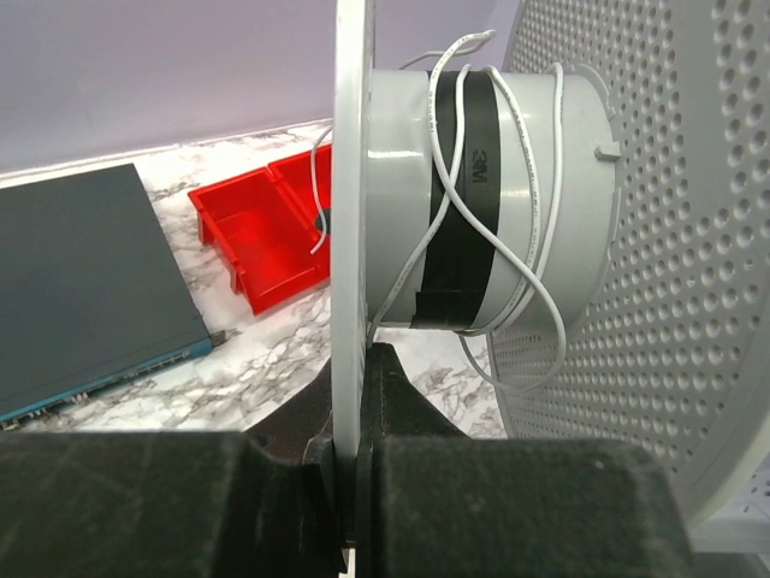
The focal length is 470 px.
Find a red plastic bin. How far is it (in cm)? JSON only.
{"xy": [259, 235], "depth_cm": 71.0}
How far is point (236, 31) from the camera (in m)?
0.638
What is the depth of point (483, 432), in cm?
67.9
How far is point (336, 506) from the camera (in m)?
0.067
